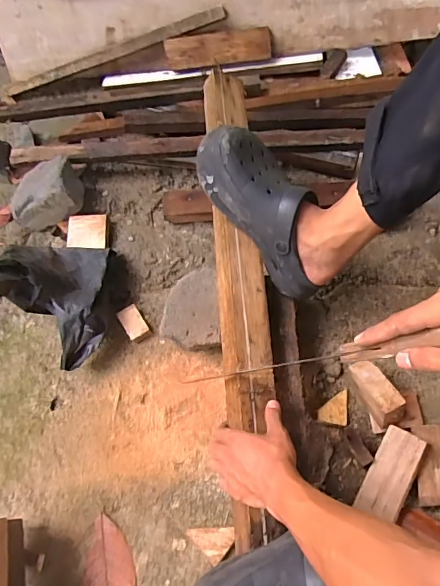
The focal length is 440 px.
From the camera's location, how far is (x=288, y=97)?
907 mm

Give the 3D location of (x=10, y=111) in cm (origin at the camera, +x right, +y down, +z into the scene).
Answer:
(-42.2, -36.6, 95.1)

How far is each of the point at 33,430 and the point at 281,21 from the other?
95.6cm

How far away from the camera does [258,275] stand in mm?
638

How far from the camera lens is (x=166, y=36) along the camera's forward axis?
0.98 m

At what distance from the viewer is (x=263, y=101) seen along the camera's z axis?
0.91 meters

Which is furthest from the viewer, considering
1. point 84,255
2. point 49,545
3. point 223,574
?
point 84,255

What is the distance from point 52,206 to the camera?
34.34 inches

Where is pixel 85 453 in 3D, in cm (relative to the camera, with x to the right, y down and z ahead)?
(-21.8, 26.5, 72.2)

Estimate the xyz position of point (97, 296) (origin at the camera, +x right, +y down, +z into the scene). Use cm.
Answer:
(-20.5, 0.9, 76.4)

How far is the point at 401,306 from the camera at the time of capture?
0.78 metres

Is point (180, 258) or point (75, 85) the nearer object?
point (180, 258)

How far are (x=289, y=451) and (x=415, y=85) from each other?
0.44 meters

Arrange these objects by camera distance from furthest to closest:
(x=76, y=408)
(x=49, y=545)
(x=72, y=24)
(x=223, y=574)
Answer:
1. (x=72, y=24)
2. (x=76, y=408)
3. (x=49, y=545)
4. (x=223, y=574)

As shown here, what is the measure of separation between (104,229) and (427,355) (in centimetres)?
69.6

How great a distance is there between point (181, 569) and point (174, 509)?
8.3 centimetres

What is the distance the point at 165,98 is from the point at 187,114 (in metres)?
0.09

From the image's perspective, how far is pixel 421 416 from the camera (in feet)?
2.21

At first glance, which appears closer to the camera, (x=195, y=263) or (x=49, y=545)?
(x=49, y=545)

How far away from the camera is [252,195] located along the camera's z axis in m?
0.59

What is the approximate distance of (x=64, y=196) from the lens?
85.8 centimetres

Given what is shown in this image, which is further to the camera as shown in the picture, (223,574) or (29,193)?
(29,193)

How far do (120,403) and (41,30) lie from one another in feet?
2.75
